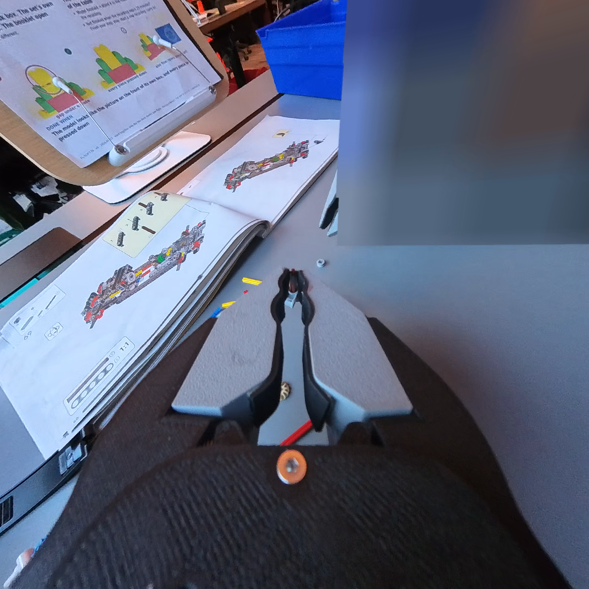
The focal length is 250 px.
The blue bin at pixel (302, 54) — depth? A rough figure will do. 0.44 m
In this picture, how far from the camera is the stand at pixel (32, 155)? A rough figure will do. 0.28 m
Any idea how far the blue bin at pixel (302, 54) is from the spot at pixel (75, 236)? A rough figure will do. 0.49 m
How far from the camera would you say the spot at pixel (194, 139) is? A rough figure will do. 0.49 m
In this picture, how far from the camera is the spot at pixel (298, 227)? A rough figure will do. 0.27 m
